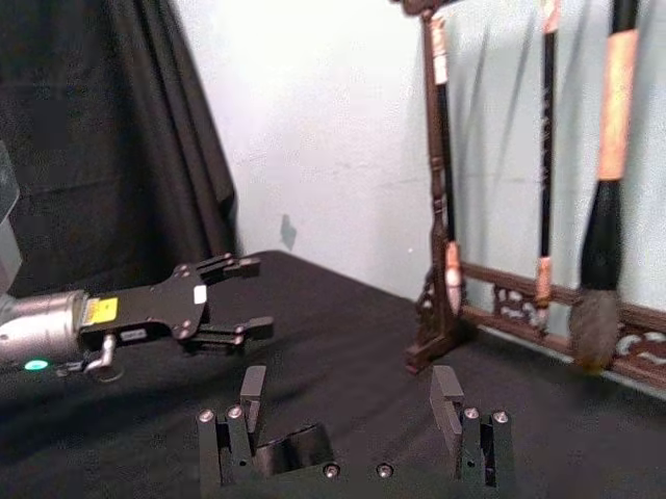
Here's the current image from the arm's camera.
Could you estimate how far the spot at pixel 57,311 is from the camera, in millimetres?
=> 311 millimetres
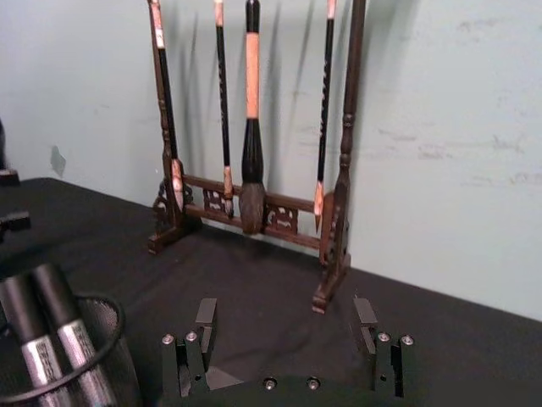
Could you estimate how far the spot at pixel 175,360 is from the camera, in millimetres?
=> 129 millimetres
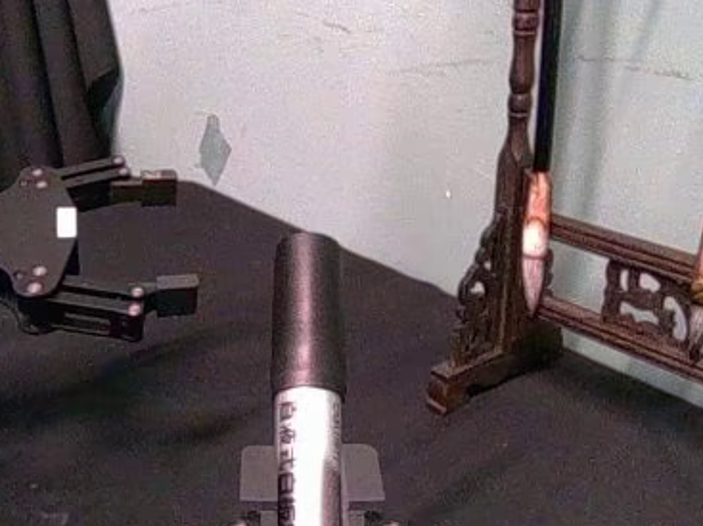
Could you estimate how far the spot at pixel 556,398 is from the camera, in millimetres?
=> 433 millimetres
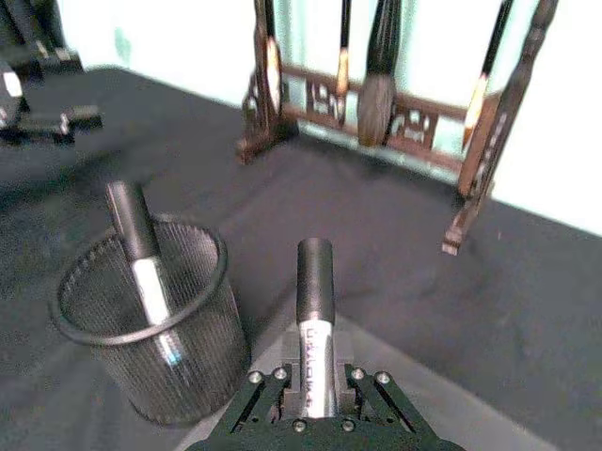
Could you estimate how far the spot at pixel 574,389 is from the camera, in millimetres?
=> 229 millimetres
